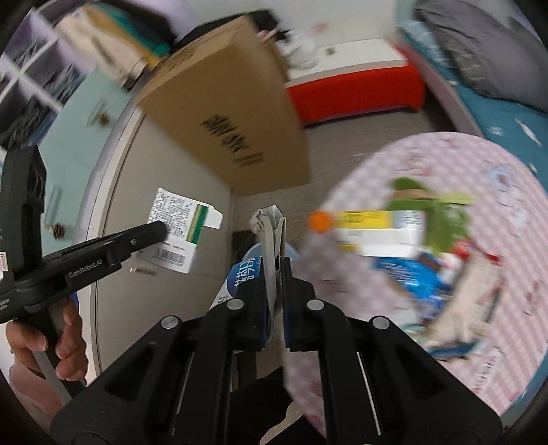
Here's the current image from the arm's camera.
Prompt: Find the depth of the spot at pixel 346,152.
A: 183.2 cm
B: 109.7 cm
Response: B

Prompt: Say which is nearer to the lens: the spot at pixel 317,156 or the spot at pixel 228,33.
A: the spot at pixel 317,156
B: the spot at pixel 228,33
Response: B

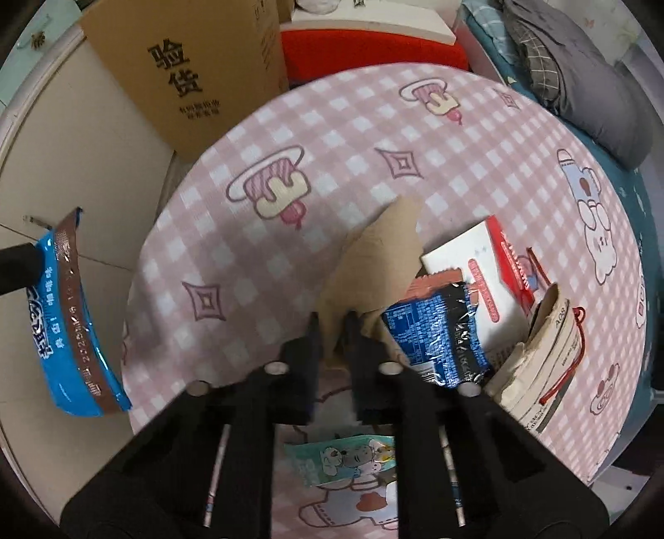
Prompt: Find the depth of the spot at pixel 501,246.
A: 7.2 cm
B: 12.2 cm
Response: B

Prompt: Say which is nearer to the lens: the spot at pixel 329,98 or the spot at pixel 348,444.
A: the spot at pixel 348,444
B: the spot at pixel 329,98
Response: A

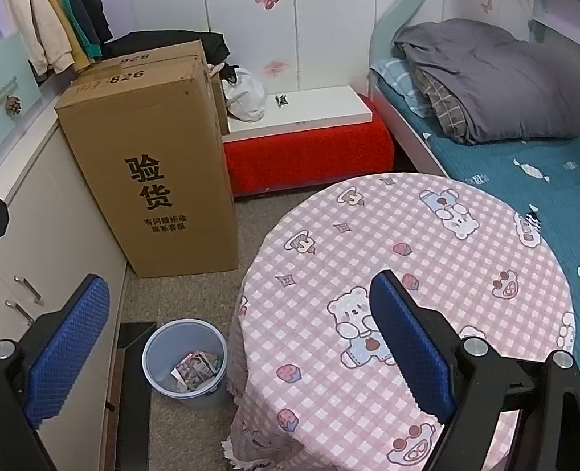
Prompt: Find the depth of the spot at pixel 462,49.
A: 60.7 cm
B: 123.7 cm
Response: B

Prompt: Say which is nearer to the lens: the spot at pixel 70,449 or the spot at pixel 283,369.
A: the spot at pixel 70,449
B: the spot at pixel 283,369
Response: B

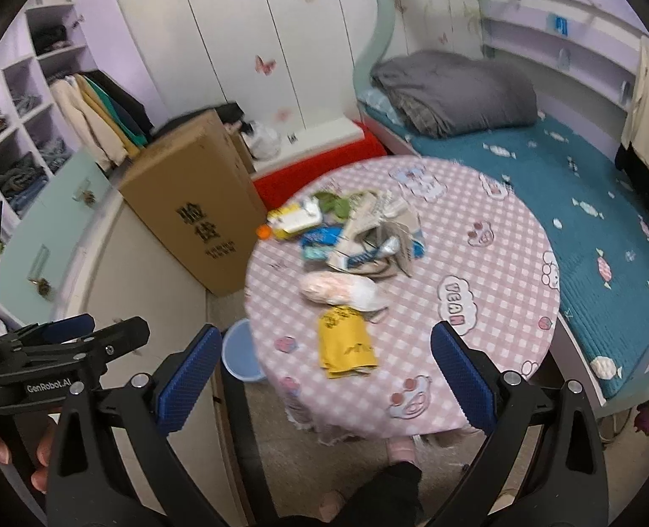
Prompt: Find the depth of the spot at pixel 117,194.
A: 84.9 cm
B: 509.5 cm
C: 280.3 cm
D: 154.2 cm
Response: A

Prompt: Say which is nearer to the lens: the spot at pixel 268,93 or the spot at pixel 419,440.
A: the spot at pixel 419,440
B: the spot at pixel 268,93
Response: A

